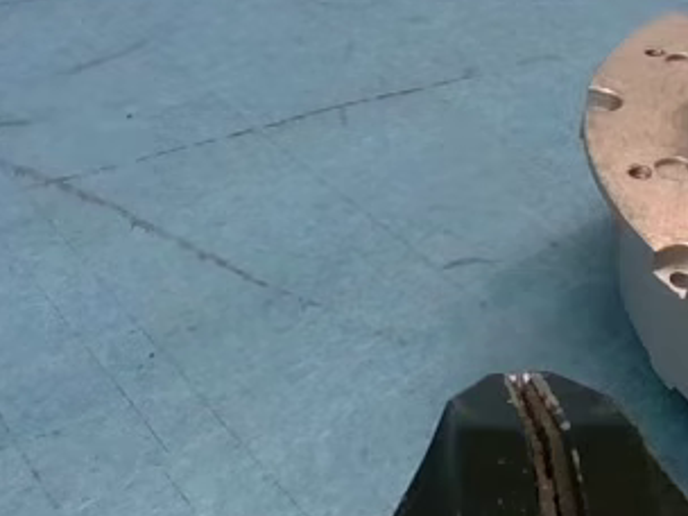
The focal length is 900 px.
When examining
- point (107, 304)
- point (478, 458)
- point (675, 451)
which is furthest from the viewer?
point (107, 304)

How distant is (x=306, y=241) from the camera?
16.6 centimetres

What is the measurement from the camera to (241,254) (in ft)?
0.538

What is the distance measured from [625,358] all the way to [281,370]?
55 millimetres

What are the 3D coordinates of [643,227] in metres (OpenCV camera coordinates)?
(0.038, -0.004, 0.111)

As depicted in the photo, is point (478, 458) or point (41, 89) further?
point (41, 89)

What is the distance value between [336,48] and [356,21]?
0.015 m

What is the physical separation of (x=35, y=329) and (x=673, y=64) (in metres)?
0.111

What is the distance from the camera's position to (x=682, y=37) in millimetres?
143

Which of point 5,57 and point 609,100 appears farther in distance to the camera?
point 5,57

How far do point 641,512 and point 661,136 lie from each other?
72 mm

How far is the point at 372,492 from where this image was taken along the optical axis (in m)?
0.123

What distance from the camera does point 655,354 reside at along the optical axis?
0.124 m

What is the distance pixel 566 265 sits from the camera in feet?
0.513

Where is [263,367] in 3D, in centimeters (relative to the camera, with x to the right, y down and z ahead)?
(-1.2, 1.8, 14.3)

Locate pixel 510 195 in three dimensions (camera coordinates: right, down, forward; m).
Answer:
(0.032, -0.012, 0.173)

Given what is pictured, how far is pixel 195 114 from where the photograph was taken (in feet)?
0.657

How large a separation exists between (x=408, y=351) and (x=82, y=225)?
2.72 inches

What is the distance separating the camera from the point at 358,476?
0.125 meters

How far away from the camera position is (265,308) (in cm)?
15.3

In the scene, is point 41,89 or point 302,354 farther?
point 41,89

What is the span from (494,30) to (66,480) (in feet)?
0.491

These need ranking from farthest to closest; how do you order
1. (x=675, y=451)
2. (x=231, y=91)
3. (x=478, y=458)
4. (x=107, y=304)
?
(x=231, y=91)
(x=107, y=304)
(x=675, y=451)
(x=478, y=458)
